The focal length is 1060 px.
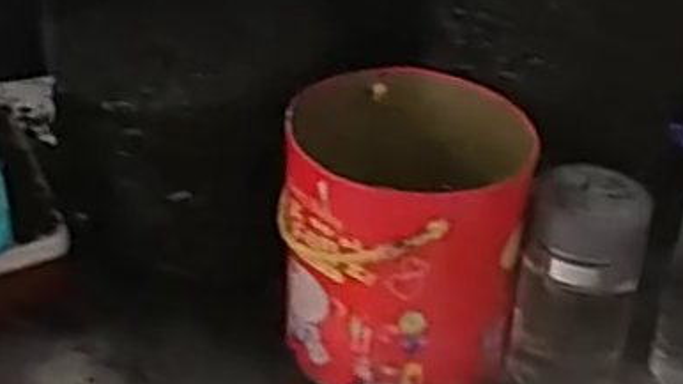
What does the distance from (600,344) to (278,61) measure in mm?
317

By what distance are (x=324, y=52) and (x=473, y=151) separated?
0.460 feet

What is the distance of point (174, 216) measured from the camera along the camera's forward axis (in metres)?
0.798

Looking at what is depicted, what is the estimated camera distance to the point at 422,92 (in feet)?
2.598

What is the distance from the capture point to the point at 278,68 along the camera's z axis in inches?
31.30

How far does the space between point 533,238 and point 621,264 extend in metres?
0.060

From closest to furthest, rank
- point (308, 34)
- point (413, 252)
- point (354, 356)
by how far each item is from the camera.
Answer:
point (413, 252), point (354, 356), point (308, 34)

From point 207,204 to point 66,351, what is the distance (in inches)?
5.94

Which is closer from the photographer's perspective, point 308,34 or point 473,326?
point 473,326

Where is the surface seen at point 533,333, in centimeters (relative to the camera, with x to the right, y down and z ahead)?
(13.8, 10.1, 77.7)

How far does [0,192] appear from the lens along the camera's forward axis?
0.755 meters

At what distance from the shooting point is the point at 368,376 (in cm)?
73.6

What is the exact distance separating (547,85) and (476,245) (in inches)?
5.98

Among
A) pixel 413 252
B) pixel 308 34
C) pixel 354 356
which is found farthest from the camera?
pixel 308 34

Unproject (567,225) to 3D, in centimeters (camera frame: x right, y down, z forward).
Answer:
(14.7, 2.2, 70.5)

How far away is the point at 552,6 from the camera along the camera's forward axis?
75.3 cm

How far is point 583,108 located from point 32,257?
42.1cm

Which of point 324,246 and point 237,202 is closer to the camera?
point 324,246

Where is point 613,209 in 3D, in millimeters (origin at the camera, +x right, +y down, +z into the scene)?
(176, 11, 702)

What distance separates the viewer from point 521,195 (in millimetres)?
693

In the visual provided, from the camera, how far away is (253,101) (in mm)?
781

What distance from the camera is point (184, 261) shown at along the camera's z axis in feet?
2.625

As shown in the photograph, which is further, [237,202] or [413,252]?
[237,202]
